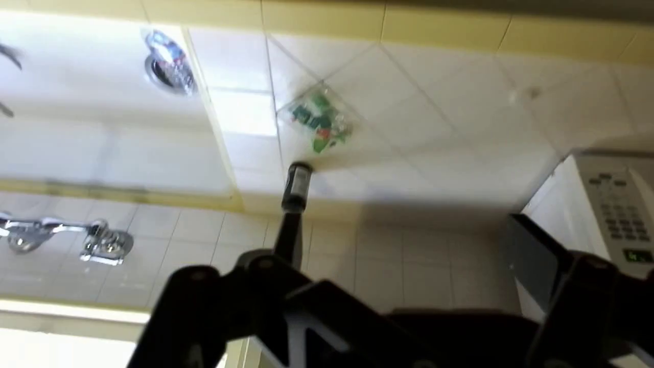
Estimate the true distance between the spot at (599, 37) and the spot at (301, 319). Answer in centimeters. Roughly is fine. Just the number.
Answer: 50
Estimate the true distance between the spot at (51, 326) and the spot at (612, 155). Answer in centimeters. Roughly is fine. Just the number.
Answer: 111
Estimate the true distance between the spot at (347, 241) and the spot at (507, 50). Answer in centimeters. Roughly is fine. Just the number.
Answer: 55
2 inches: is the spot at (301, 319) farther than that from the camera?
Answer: Yes.
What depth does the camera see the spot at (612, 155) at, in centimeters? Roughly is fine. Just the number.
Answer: 61
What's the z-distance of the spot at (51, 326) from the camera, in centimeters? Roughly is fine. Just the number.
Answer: 78
